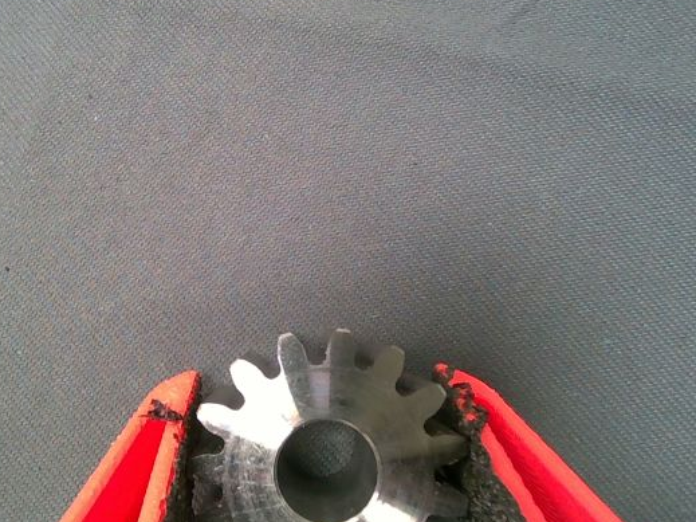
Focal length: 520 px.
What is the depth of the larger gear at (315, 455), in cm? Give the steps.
True size ~ 4.0 cm
Edges: (201, 455), (461, 455)
Size in pixels = 461 - 201 = 260 px
Distance = focal length * true size / size in pixels = 520 * 4.0 / 260 = 8.0 cm
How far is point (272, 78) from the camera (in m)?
0.108
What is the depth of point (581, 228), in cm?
10.5
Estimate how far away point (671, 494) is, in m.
0.098
